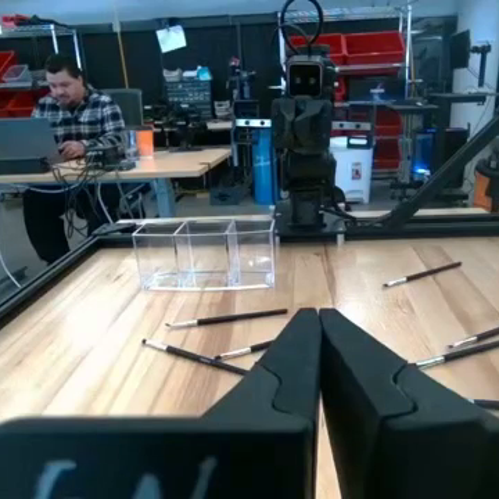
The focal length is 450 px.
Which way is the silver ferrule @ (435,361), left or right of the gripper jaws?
right
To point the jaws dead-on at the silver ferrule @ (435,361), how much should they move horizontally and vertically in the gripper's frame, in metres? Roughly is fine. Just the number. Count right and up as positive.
(0.14, -0.18)
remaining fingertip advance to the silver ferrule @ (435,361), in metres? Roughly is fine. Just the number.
0.26
